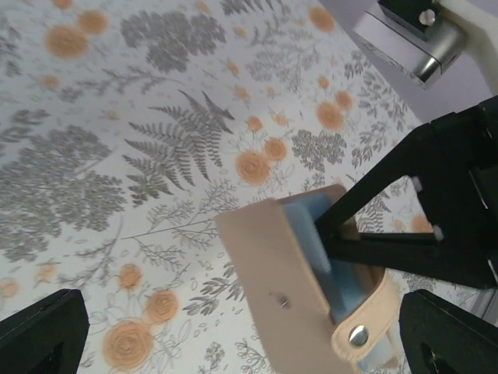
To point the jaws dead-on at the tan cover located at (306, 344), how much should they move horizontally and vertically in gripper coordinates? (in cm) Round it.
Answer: right by 3 centimeters, down by 7 centimeters
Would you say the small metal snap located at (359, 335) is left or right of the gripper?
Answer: right
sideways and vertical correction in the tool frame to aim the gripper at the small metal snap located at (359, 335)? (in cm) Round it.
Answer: right by 5 centimeters, down by 5 centimeters
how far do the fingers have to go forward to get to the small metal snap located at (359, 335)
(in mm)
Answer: 38 millimeters
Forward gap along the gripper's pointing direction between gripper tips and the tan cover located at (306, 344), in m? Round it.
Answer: 0.05 meters
